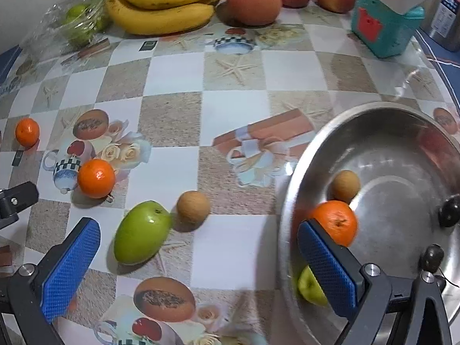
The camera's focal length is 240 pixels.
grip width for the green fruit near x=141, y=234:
3.5 cm
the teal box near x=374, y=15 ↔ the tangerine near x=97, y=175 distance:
35.1 cm
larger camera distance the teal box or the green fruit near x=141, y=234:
the teal box
